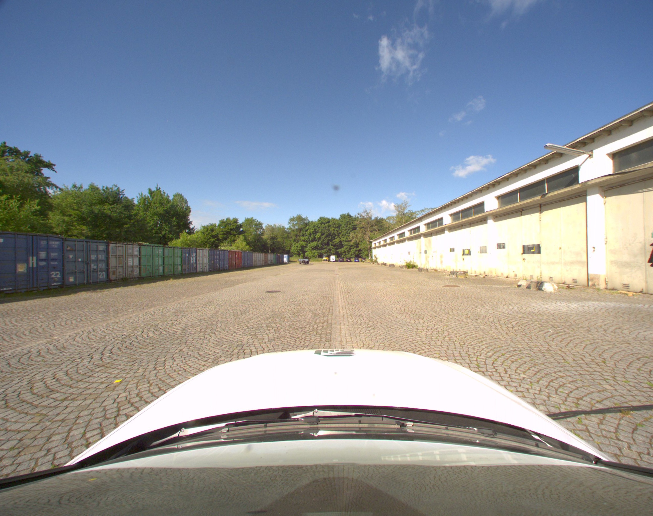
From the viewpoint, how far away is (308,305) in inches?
302

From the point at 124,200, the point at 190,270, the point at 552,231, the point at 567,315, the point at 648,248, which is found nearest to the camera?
the point at 567,315

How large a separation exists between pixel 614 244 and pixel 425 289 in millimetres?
6419

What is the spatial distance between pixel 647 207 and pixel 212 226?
265 feet

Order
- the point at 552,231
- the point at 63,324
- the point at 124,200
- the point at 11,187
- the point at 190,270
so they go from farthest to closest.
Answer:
the point at 124,200
the point at 11,187
the point at 190,270
the point at 552,231
the point at 63,324

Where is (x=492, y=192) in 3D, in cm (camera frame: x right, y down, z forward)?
(983, -385, 1492)

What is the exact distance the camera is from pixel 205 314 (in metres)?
6.62

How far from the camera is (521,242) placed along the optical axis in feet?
42.0

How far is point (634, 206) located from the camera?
26.1 feet

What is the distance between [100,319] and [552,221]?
1697cm

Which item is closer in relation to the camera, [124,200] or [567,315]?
[567,315]

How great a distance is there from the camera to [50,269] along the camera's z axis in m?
11.8

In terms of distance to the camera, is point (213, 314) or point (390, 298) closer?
point (213, 314)

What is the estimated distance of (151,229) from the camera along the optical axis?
4619 cm

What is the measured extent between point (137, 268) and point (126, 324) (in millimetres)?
14296

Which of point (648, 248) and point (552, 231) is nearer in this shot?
point (648, 248)

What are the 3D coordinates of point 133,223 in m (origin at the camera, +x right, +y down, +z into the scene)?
(-32.68, -5.40, 40.36)

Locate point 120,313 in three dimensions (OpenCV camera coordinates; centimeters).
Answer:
(-621, 165, 720)

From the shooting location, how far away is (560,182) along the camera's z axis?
10594 mm

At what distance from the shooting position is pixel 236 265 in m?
35.0

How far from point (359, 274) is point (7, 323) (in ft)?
62.1

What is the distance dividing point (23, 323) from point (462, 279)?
16734 millimetres

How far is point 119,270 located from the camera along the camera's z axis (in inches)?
617
